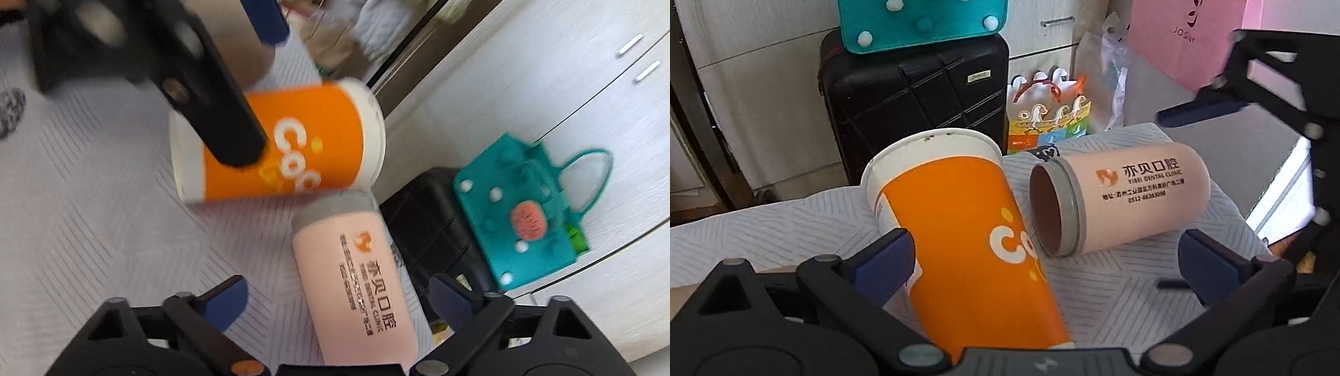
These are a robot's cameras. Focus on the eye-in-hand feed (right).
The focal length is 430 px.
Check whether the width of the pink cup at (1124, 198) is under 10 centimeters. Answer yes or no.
yes
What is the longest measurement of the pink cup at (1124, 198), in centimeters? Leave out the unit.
12.4
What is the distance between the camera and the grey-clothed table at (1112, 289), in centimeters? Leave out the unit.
25.7
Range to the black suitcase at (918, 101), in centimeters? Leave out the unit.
71.8
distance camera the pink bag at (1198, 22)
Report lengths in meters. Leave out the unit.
0.871
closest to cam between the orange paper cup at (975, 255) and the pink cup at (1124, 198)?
orange paper cup
